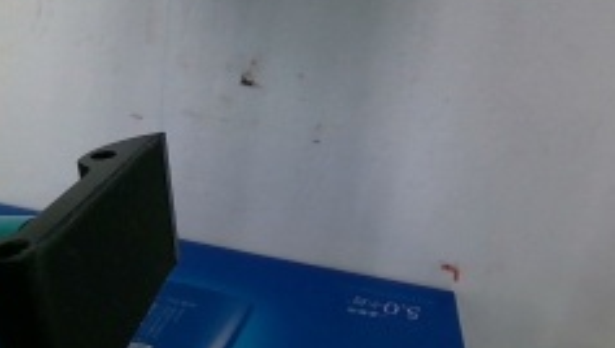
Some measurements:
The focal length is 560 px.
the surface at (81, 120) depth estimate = 11.0 inches
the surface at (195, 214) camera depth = 11.2 inches
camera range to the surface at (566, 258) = 10.3 inches
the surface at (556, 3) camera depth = 9.2 inches
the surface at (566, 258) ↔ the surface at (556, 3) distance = 4.7 inches
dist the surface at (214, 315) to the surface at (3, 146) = 5.7 inches
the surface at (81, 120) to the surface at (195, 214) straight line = 2.8 inches
